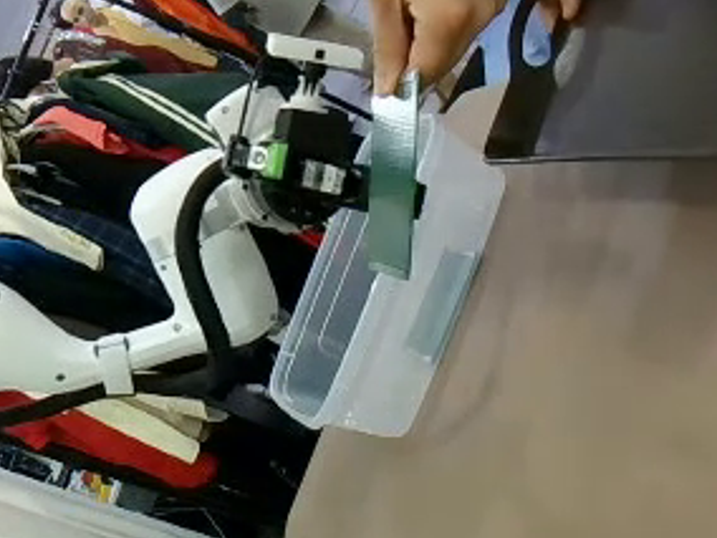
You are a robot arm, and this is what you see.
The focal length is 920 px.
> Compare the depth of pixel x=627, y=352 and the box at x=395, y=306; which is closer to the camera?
Pixel x=627, y=352 is the nearer one.
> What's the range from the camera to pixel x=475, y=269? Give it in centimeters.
About 85.6 cm.
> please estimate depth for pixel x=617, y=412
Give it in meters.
Looks like 0.595 m.
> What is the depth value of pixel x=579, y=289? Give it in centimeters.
Roughly 69.6 cm from the viewpoint.
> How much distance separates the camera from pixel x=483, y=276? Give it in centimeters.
Roughly 84.2 cm from the viewpoint.
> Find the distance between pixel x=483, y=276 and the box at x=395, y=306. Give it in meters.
Roughly 0.092 m in a straight line.
